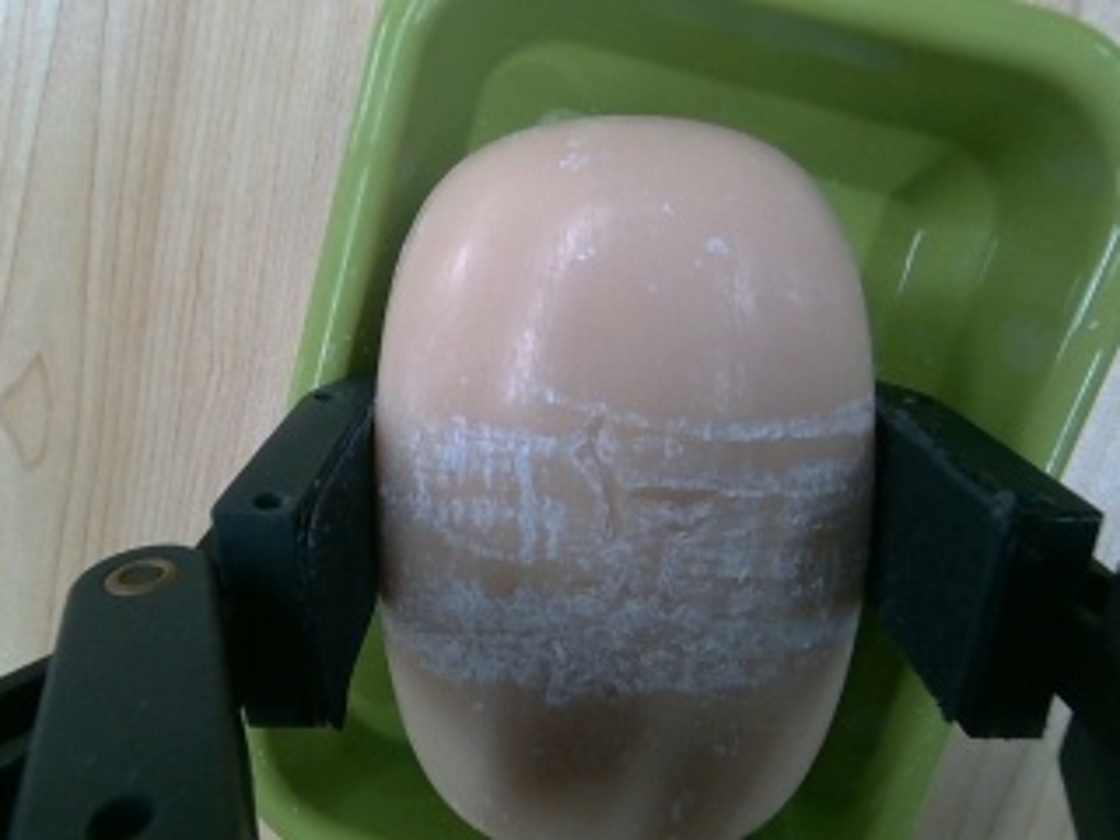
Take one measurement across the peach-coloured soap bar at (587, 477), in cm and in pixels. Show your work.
Physical size ~ 4.8 cm
Edge pixels: (379, 477), (869, 477)
Apparent size = 869 - 379 = 490 px
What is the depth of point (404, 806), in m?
0.110
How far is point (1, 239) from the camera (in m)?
0.134
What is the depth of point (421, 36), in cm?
8.5
